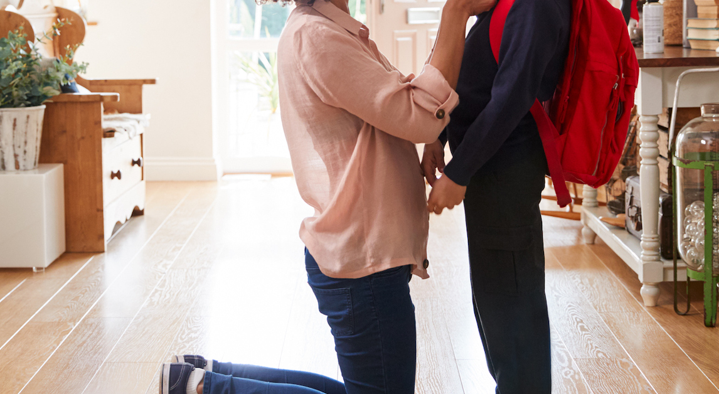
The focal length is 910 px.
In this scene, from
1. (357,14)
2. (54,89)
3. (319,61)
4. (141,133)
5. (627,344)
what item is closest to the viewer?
(319,61)

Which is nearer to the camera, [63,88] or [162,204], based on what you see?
[63,88]

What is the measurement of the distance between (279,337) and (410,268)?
993 millimetres

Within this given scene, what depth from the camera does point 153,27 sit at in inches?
222

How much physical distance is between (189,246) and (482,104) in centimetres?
241

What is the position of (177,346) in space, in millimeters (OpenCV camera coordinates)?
(-518, 424, 2649)

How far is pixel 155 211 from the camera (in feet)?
15.5

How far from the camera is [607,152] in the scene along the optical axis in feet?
5.77

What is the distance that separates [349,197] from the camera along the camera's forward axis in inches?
66.1

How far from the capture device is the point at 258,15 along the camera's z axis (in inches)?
240

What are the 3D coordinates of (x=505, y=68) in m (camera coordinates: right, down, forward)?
(0.27, -0.23, 1.63)

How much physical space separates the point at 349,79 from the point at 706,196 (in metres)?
1.47

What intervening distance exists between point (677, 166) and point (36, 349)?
1.96 m

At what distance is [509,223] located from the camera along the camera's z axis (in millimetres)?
1744

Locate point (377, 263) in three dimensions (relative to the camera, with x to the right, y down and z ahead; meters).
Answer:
(0.03, 0.12, 1.68)

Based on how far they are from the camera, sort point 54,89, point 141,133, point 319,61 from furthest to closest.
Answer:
point 141,133
point 54,89
point 319,61

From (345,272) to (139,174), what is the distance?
309 cm

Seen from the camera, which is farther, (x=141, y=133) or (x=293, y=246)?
(x=141, y=133)

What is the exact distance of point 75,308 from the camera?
119 inches

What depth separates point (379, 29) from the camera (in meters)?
5.38

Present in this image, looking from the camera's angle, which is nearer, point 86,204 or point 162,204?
point 86,204

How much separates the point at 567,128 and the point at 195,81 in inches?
167

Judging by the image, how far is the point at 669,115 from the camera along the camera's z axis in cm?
323
